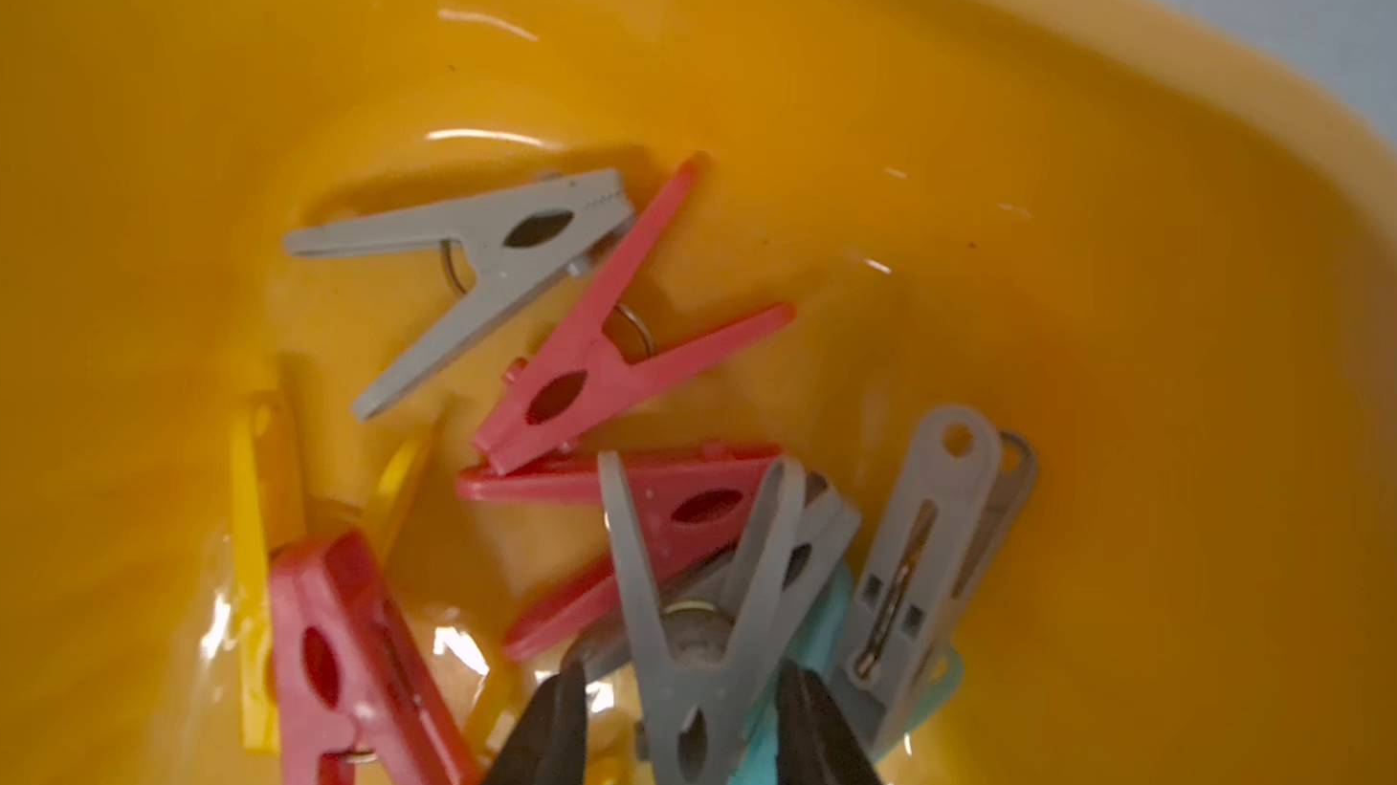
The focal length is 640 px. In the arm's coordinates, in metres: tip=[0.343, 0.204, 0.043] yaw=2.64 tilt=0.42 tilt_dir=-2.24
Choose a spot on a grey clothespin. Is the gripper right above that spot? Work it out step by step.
Grey clothespin: pixel (715, 610)
Where the gripper would land: (689, 707)
Error right in the image ≈ 0.004 m
Error up in the image ≈ 0.011 m
Image right, in the arm's axes = (cos(yaw), sin(yaw)) = (cos(2.64), sin(2.64)) = (-0.877, 0.481)
Image up, in the arm's axes = (-sin(yaw), cos(yaw)) = (-0.481, -0.877)
Move = error right × image right + error up × image up = 0.004 × (-0.877, 0.481) + 0.011 × (-0.481, -0.877) = (-0.009, -0.008) m
Target = tip + move = (0.343, 0.204) + (-0.009, -0.008) = (0.334, 0.196) m
Length of the move = √((-0.009)² + (-0.008)²) = 0.012 m
Lined up (within 0.02 m)? 0.012 < 0.02, so yes
